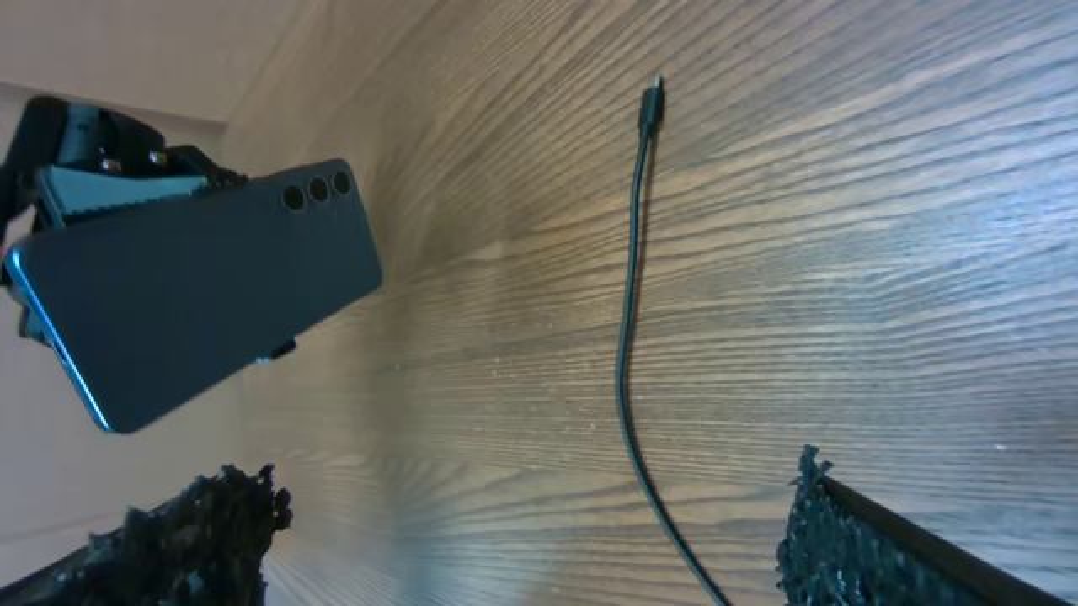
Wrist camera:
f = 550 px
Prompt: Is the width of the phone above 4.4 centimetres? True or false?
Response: True

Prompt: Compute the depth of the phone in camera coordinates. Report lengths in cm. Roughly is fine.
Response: 21

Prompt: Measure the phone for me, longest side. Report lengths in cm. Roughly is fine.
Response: 15

